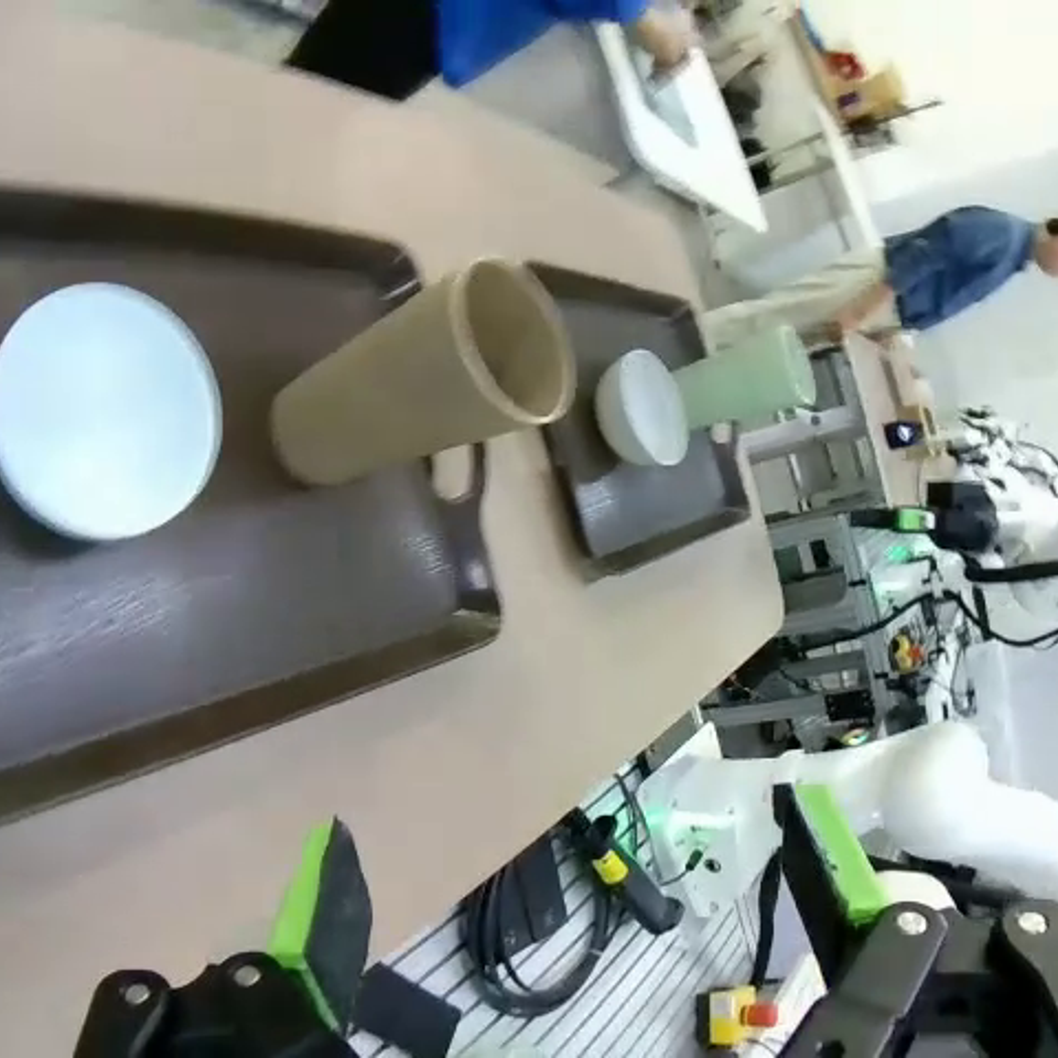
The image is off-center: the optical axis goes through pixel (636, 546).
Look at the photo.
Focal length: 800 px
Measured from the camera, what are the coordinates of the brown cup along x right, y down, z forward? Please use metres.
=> (-0.073, -0.080, 0.340)
